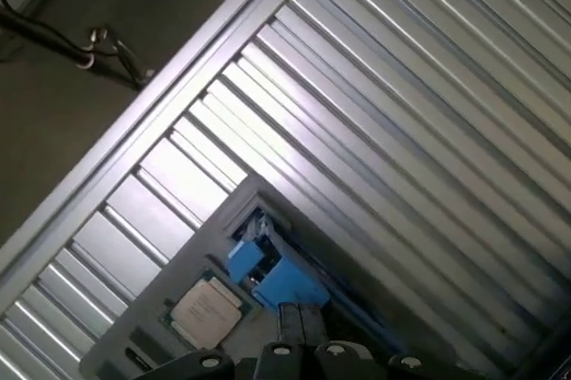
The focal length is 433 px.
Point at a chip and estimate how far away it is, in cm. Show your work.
Pixel: (202, 311)
Opposite edges: (184, 337), (229, 290)
Size in the image = √((229 - 184)² + (337 - 290)²) = 65 px
Actual size ≈ 4.7 cm
Depth = focal length × actual size / size in the image = 433 × 4.7 / 65 = 31.3 cm
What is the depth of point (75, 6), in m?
1.16
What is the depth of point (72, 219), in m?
0.34
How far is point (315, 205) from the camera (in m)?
0.33
